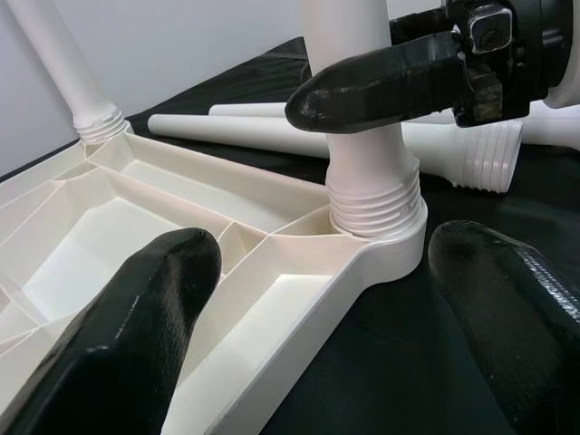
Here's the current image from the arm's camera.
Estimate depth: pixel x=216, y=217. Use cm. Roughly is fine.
approximately 22cm

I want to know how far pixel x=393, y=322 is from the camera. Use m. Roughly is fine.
approximately 0.17m

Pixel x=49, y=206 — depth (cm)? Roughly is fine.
approximately 29cm

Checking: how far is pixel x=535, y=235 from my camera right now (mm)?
approximately 197mm

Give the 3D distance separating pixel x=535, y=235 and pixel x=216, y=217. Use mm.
approximately 179mm

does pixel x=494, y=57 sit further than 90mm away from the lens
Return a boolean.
true

